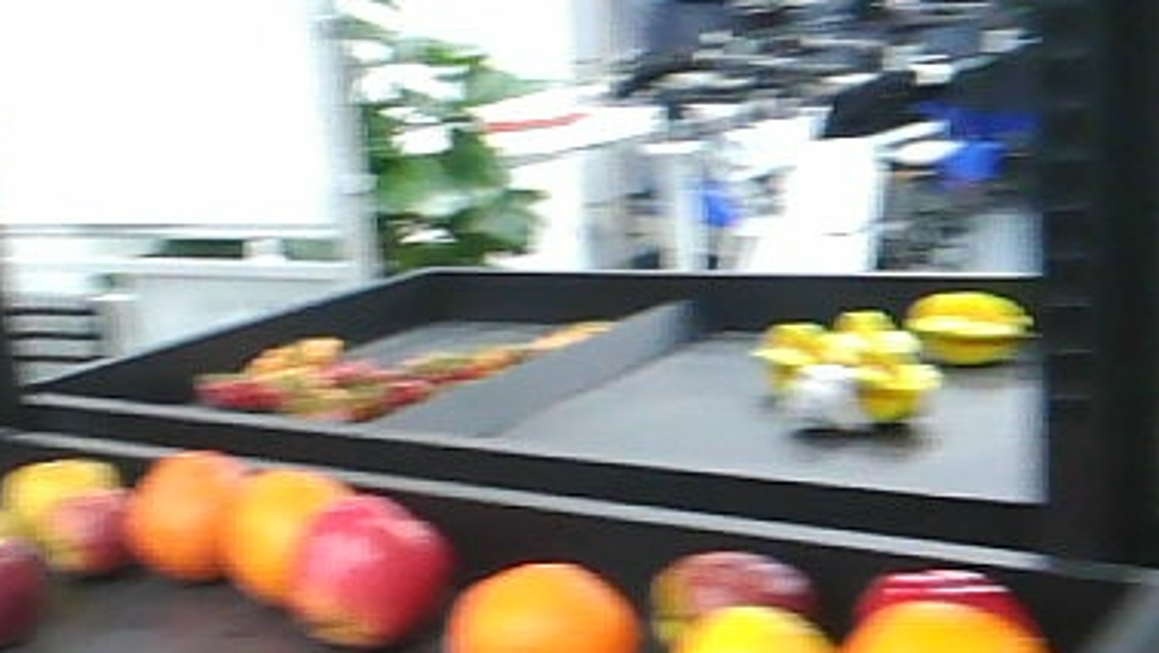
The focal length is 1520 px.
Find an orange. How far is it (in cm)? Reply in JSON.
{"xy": [541, 639], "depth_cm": 79.3}
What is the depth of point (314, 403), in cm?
155.6
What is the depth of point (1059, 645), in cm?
80.8
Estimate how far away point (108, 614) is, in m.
1.07
